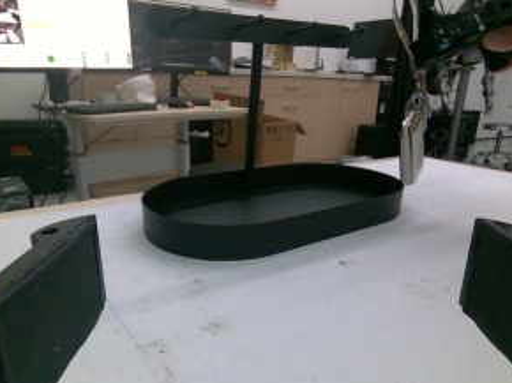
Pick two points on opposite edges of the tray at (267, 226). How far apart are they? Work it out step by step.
True size ≈ 26.0 cm
Edges: (143, 226), (400, 196)
Apparent size = √((400 − 143)² + (226 − 196)²) = 259 px
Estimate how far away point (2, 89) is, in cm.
263.8
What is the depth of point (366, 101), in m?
3.19
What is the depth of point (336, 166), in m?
0.51
